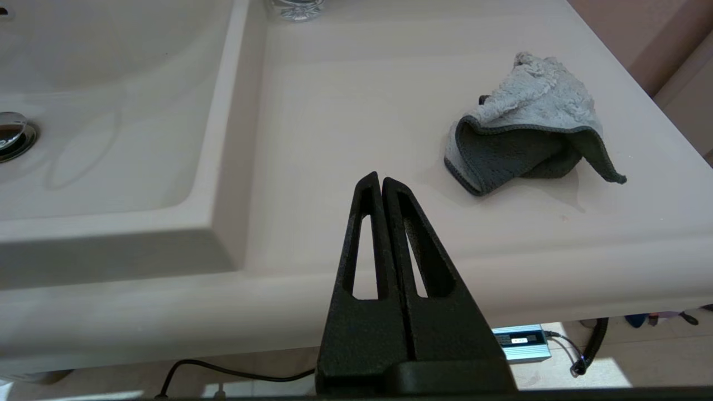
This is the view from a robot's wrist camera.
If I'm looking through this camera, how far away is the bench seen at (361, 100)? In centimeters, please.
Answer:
32.9 cm
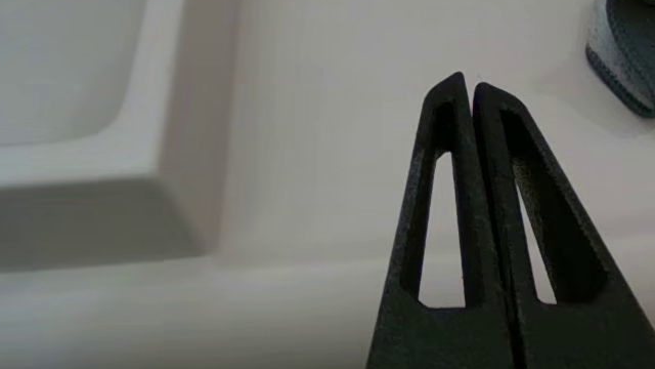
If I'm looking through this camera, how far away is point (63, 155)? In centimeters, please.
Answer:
21.8 cm
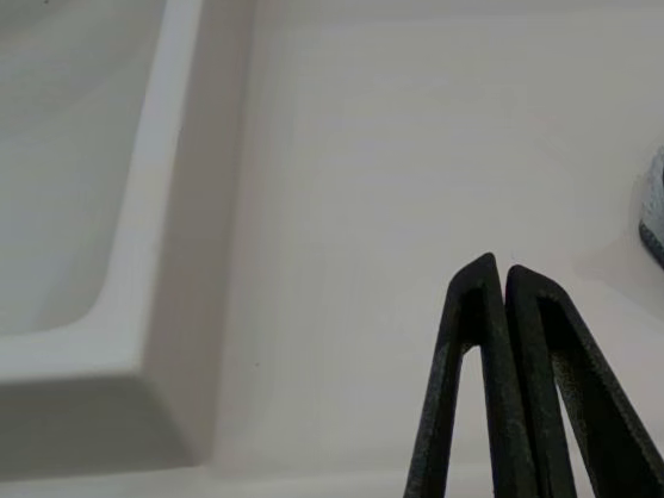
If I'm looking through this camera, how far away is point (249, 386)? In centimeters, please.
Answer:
25.9 cm
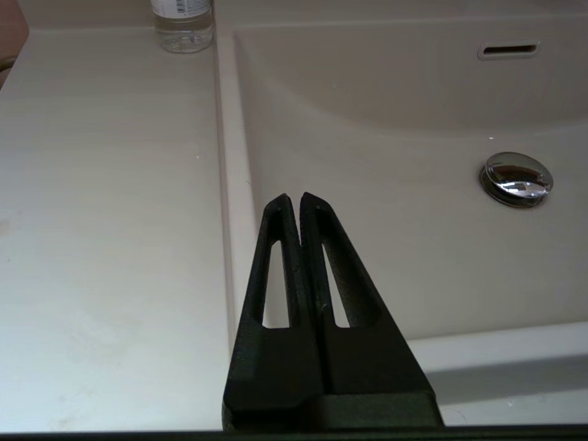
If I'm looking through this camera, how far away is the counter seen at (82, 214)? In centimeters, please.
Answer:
31.5 cm
